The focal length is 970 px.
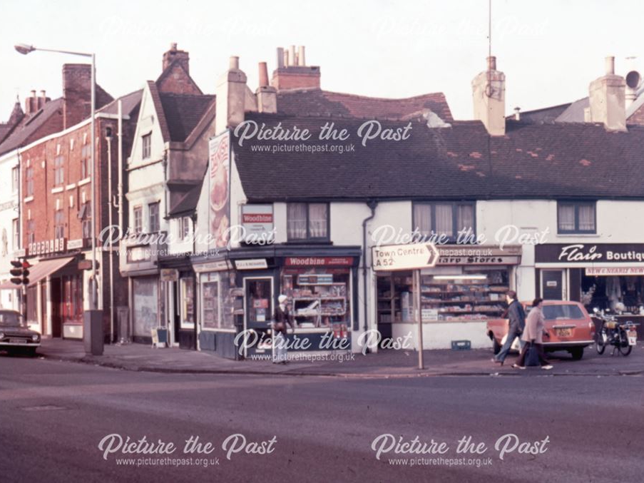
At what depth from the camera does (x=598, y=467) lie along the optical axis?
9.75 meters

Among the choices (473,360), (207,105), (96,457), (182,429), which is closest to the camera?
(96,457)

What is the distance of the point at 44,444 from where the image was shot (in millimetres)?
11407

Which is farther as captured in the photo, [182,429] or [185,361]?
[185,361]

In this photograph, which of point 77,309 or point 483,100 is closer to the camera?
point 483,100

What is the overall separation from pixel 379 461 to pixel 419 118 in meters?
25.8

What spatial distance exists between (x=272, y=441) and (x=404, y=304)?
63.0 feet

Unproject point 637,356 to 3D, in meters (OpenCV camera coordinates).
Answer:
(8.25, 3.00, 25.35)

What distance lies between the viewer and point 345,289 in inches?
1171

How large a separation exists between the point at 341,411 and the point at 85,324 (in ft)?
62.4

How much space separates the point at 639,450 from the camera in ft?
35.2

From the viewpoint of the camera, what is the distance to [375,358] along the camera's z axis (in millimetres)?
27668

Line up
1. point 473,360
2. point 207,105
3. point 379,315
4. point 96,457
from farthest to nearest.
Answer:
point 207,105 > point 379,315 > point 473,360 > point 96,457

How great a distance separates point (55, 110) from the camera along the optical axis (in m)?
52.4

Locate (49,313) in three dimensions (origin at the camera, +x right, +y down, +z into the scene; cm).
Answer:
(-1309, 346, 4672)

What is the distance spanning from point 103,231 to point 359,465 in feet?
104

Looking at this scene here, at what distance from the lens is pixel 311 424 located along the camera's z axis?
519 inches

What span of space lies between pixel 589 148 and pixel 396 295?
8.67 meters

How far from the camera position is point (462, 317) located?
99.6 feet

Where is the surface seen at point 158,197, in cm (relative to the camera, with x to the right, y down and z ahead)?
(-623, -166, 3708)

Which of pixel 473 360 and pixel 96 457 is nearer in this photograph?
pixel 96 457

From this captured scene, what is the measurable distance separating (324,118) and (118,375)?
13021mm

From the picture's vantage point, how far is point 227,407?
15.4m
